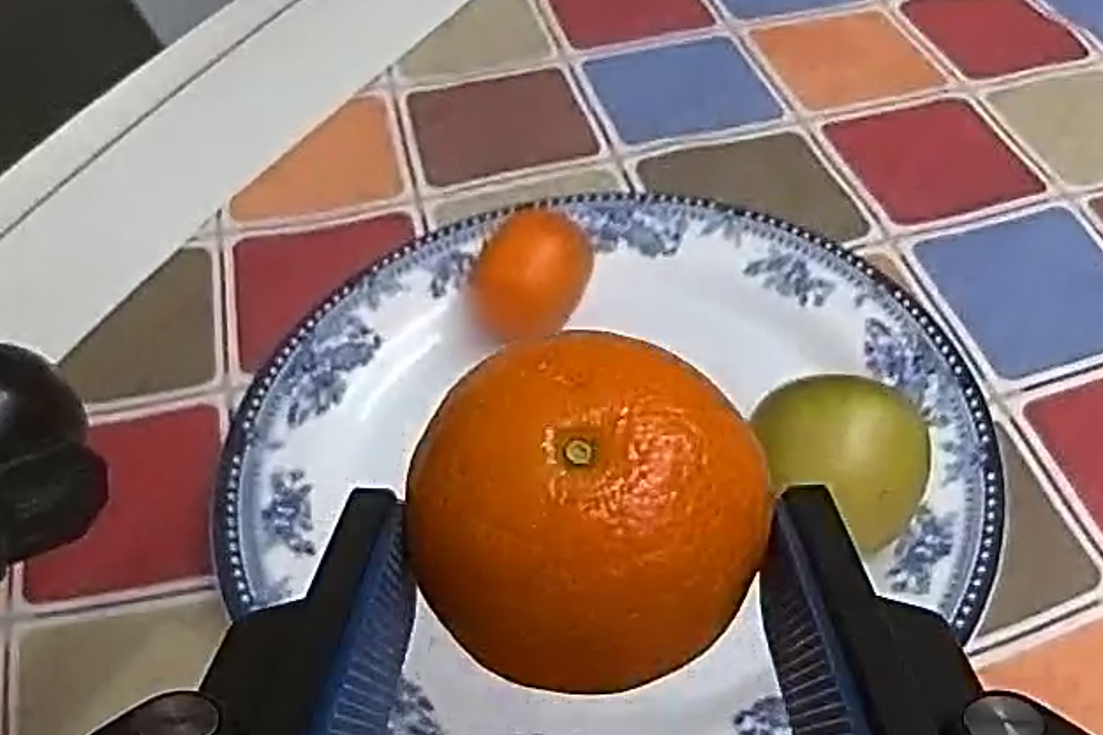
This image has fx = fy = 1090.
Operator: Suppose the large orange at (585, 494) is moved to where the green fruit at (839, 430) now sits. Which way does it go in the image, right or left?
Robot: right
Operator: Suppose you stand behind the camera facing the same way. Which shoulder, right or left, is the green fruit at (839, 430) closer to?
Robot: right
